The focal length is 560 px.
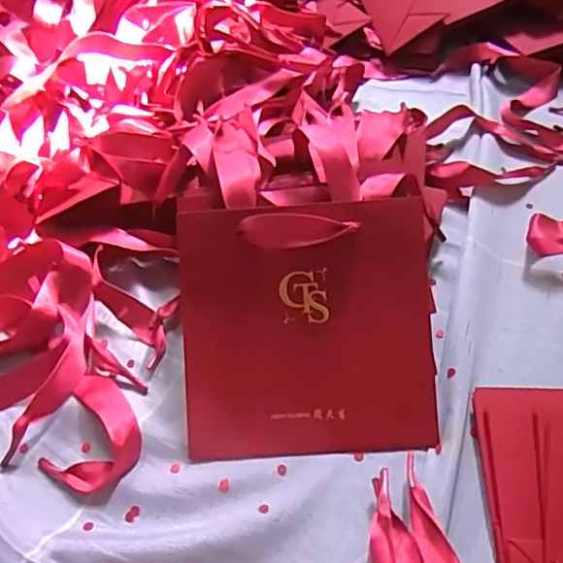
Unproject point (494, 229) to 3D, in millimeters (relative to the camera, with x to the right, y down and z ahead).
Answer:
(156, -38, 411)

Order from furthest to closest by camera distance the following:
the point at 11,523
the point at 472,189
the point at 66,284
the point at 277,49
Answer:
1. the point at 277,49
2. the point at 472,189
3. the point at 66,284
4. the point at 11,523

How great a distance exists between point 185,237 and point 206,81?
0.684ft

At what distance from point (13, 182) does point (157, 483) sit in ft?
0.750

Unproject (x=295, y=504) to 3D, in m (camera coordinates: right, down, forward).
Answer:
(0.007, 0.116, 0.292)

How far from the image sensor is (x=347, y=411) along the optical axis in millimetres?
312

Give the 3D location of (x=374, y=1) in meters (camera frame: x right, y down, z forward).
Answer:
(0.104, -0.315, 0.631)

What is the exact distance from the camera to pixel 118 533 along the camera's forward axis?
28.8cm

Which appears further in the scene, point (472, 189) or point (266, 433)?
point (472, 189)

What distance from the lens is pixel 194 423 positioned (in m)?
0.314

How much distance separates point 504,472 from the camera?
280 millimetres

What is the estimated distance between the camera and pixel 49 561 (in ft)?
0.885

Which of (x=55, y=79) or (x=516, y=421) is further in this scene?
(x=55, y=79)

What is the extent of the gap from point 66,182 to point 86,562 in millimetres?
267

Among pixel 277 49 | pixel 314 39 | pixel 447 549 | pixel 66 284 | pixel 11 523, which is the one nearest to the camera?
pixel 447 549

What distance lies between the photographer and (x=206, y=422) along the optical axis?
0.314 metres

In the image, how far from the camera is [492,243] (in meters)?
0.402

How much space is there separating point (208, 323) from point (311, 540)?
125 mm

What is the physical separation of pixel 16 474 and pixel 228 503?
4.86 inches

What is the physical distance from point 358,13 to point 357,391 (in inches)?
18.84

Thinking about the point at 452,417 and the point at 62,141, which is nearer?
the point at 452,417

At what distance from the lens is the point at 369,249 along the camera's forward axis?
314 mm

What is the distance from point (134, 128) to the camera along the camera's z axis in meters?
0.435
